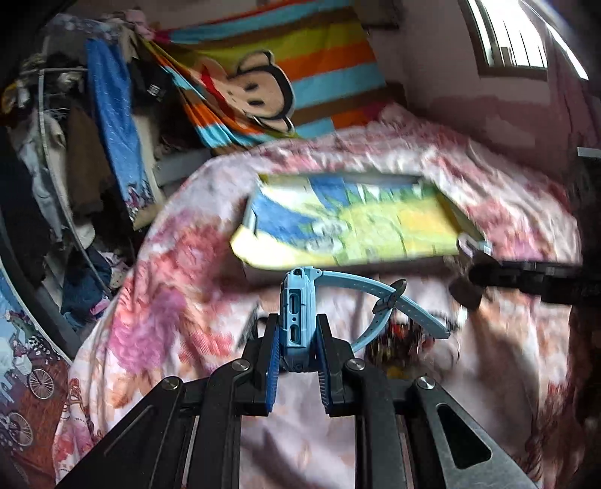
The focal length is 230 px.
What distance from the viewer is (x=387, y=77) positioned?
4.319 feet

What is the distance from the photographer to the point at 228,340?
21.2 cm

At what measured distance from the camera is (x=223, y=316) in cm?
23.5

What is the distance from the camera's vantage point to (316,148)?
3.722 feet

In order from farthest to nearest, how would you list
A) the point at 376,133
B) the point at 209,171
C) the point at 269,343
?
the point at 376,133 → the point at 209,171 → the point at 269,343

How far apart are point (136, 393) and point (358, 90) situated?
75.18 inches

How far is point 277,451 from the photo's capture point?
0.122 metres

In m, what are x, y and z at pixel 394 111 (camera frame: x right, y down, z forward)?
(0.694, -1.065, 1.277)

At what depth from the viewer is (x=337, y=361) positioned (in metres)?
0.081

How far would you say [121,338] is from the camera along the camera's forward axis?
0.219 meters

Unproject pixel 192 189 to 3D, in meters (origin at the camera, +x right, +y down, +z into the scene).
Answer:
(-0.284, -0.199, 0.563)

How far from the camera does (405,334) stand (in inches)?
7.79

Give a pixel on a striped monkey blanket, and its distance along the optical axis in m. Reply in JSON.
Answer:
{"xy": [263, 87], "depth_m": 1.236}

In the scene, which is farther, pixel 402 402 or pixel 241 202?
pixel 241 202

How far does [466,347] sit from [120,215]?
1235 millimetres

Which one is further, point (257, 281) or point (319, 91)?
point (319, 91)

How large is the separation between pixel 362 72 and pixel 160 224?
173.2cm

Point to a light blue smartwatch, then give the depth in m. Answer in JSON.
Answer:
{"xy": [297, 313], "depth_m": 0.109}

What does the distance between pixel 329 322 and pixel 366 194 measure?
285 millimetres
